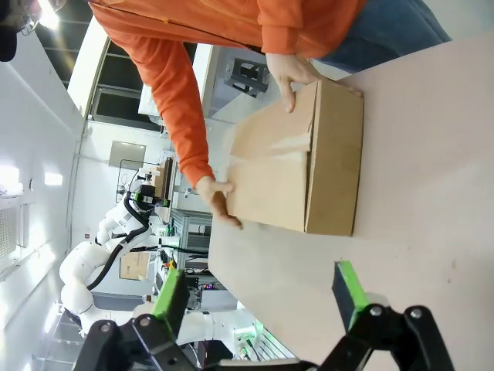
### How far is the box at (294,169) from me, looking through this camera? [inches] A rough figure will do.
17

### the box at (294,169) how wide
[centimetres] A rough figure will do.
23

